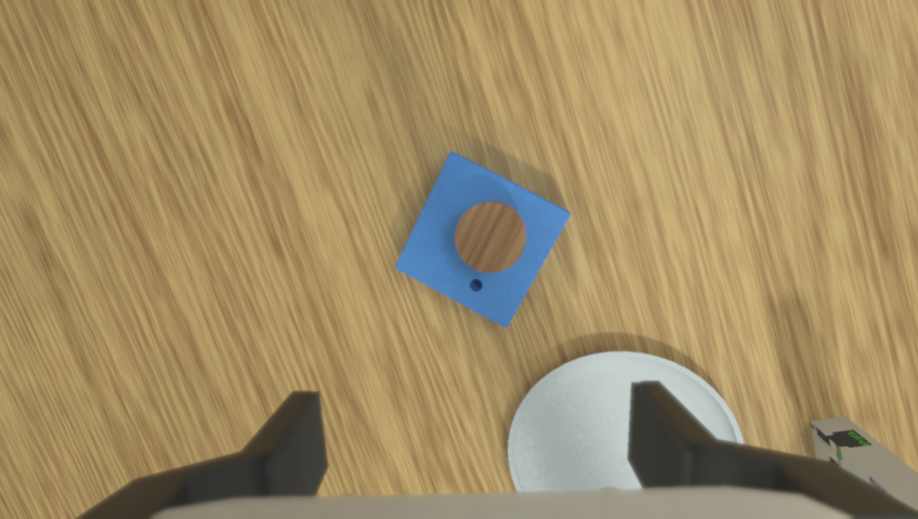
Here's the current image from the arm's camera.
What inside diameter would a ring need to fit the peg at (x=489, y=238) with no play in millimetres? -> 40
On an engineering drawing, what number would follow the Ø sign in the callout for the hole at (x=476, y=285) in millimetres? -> 8
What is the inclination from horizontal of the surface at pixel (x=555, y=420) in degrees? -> 0
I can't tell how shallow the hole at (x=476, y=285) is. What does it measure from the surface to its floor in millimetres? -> 14
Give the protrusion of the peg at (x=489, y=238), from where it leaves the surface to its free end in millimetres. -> 18
